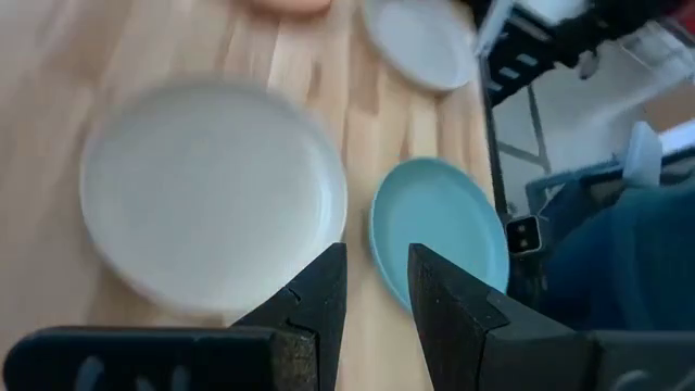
What left-right shift would put the TCP in line with the teal plate seen at (432, 211)? No need to be exact. Answer in a sentence.
The lateral offset of the teal plate seen at (432, 211) from the gripper fingertips is 3 inches right.

The teal plate seen at (432, 211) — how far ahead of the fingertips along the approach axis? No need to be exact. Answer in a sentence.
The gripper's remaining advance to be level with the teal plate seen at (432, 211) is 11 inches.

